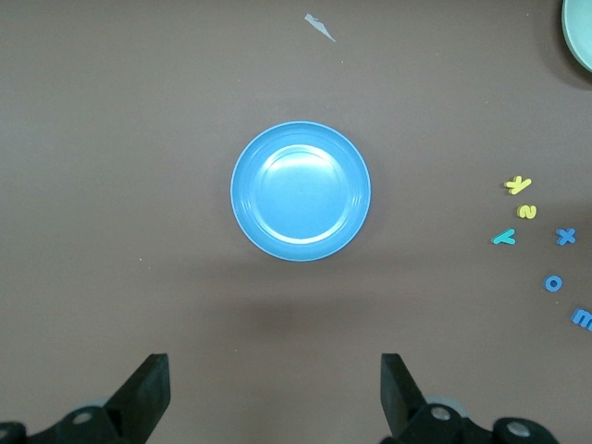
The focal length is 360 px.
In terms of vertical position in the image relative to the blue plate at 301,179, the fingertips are further down.
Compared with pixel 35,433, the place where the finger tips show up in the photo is higher.
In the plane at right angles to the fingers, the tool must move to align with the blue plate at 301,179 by 0.013m right and 0.097m up.
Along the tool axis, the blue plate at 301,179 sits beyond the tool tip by 0.366m.
